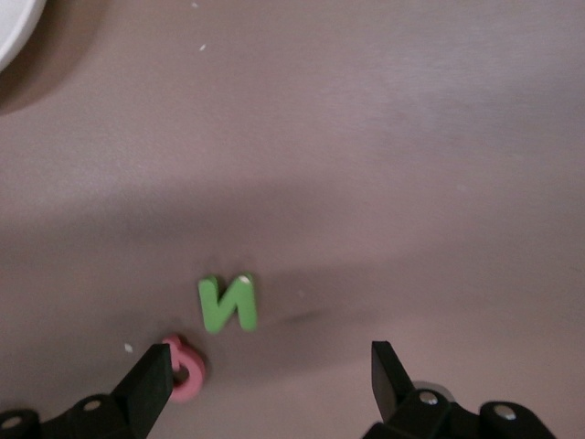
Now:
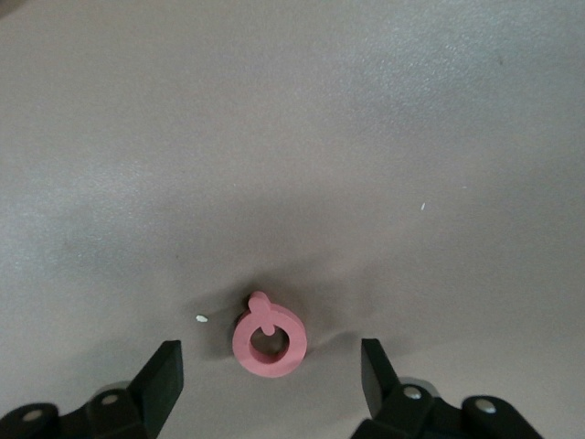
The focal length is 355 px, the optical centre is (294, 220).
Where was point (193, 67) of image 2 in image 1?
[145, 169]
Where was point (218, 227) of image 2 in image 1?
[148, 284]
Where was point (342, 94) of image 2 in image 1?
[250, 206]
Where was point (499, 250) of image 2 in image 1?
[354, 332]
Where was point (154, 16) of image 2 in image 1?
[122, 129]
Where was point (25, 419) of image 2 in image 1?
on the gripper
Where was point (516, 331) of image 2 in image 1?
[361, 393]
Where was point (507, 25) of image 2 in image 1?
[374, 178]
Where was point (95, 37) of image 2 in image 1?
[76, 136]
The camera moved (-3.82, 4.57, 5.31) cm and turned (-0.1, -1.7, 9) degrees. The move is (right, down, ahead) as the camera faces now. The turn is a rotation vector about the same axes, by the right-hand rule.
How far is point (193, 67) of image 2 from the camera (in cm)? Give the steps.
In image 1: (145, 169)
Lens distortion: small
With the camera's turn undone = (145, 169) rotated by (0.1, 1.7, -9) degrees = (151, 192)
Shift in y = 192 - 67 = 125 px
Pixels from centre = 192 - 220 = -28 px
Depth = (focal length * move down - pixels from centre * move ahead) / shift = (355 * 4.57 - (-28) * 5.31) / 125 = (1622.35 - (-148.68)) / 125 = 1771.03 / 125 = 14.2 cm
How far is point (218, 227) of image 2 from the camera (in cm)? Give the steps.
In image 1: (148, 284)
Lens distortion: small
With the camera's turn undone = (148, 284) rotated by (0.1, 1.7, -9) degrees = (172, 304)
Shift in y = 304 - 227 = 77 px
Pixels from centre = 304 - 220 = 84 px
Depth = (focal length * move down - pixels from centre * move ahead) / shift = (355 * 4.57 - 84 * 5.31) / 77 = (1622.35 - 446.04) / 77 = 1176.31 / 77 = 15.3 cm
